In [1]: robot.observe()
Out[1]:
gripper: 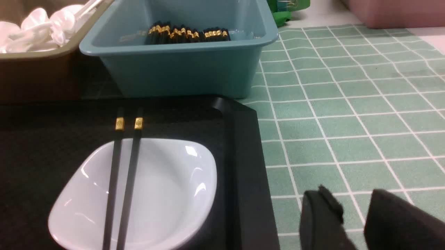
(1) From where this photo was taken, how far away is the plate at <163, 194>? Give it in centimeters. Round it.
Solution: 29 cm
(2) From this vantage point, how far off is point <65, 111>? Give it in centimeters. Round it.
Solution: 41 cm
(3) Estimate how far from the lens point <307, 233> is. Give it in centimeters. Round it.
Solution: 9 cm
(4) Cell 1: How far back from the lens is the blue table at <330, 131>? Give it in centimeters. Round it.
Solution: 37 cm
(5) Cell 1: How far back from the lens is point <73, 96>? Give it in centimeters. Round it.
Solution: 42 cm
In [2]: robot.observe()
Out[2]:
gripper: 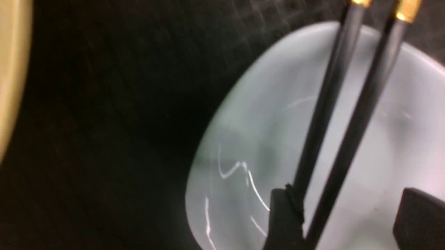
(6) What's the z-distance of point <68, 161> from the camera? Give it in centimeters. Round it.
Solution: 17 cm
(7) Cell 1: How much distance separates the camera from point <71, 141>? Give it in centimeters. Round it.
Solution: 36 cm
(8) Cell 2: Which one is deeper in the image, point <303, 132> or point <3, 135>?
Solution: point <303, 132>
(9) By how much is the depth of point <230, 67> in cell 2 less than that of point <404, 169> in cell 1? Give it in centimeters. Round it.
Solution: 16 cm
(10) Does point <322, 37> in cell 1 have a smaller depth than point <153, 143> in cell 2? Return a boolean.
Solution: false
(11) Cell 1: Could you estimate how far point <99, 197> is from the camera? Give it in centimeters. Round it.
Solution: 28 cm
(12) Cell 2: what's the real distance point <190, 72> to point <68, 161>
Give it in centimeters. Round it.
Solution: 8 cm
